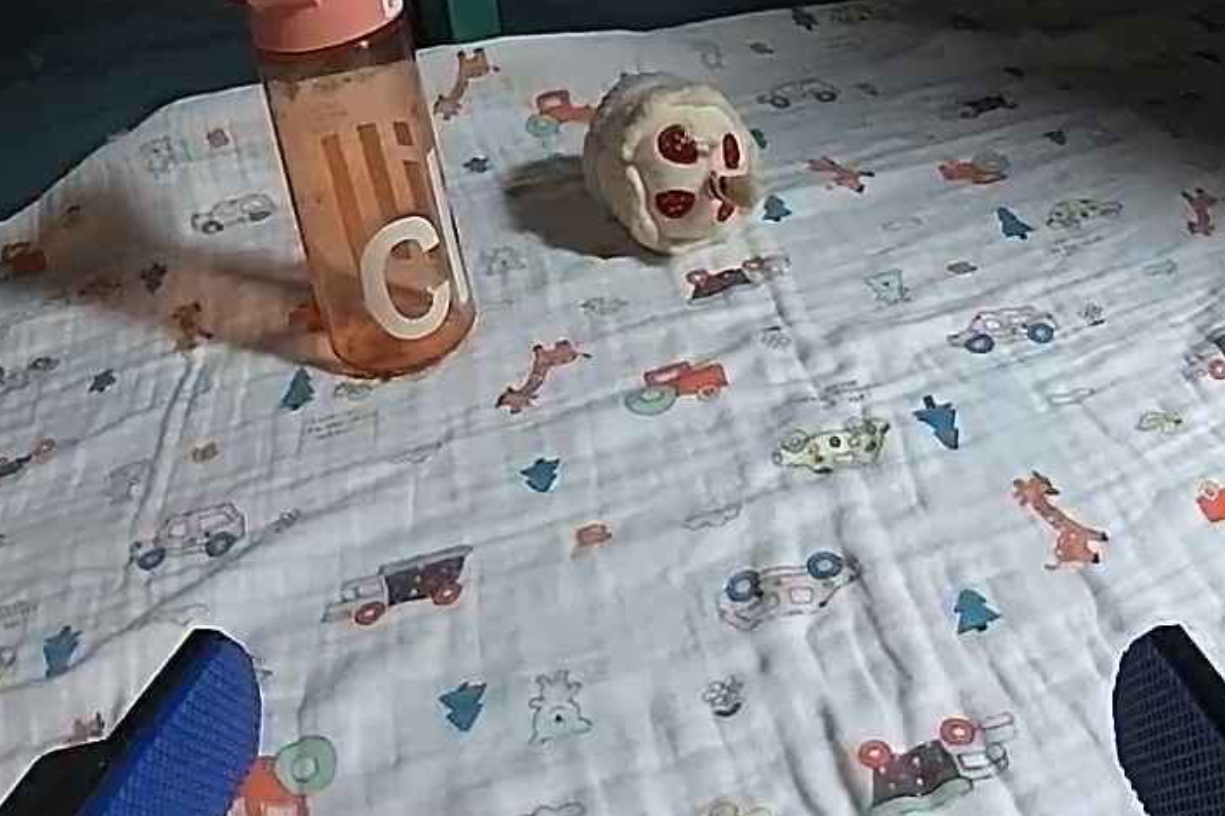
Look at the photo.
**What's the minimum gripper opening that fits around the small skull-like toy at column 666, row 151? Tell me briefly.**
Best guess: 9.2 centimetres.

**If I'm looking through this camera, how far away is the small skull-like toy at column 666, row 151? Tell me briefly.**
Somewhere near 51.2 centimetres.

